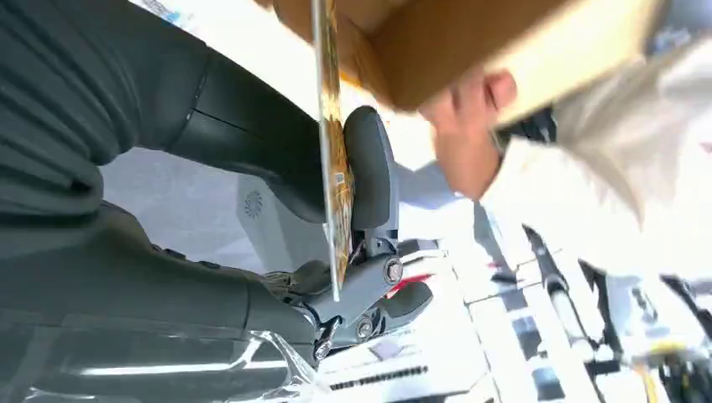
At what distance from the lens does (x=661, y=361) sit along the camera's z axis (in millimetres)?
1471

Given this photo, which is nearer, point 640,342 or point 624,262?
point 624,262

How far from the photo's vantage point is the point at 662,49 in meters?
0.507

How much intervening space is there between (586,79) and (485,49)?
436mm

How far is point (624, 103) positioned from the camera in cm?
58.2

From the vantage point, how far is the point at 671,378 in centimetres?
146.0

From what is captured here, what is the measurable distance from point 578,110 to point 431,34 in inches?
21.51

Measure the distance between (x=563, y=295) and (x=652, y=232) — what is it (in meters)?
1.357

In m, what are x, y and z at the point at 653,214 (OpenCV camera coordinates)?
(0.468, 0.016, 0.566)

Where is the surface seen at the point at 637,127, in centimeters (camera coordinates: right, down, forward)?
(44.5, -12.2, 56.9)

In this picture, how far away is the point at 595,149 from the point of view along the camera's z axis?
23.91 inches

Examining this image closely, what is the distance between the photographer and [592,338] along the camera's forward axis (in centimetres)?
168.9

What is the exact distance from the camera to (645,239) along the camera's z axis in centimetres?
57.8

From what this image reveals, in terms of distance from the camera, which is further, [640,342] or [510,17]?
[640,342]

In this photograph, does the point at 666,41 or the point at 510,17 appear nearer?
the point at 510,17

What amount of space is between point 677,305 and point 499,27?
1.811 metres

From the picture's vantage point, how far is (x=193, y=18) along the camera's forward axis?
23.8 centimetres
